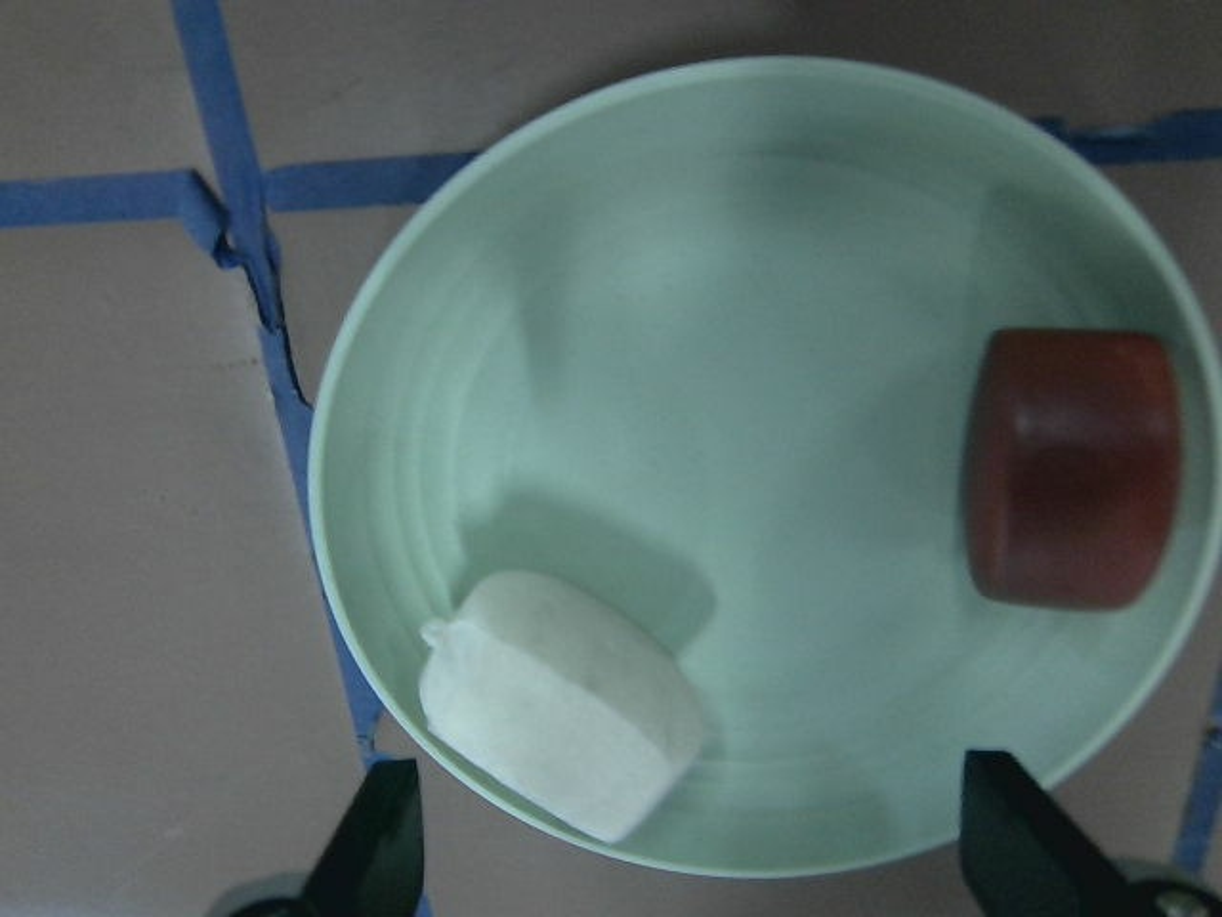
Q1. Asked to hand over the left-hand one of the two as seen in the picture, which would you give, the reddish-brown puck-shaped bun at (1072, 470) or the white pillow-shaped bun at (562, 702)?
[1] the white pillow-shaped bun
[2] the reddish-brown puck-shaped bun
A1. 1

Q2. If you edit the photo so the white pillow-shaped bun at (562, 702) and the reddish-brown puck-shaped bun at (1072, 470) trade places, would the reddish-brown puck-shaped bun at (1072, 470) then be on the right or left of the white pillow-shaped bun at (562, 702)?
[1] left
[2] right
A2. 1

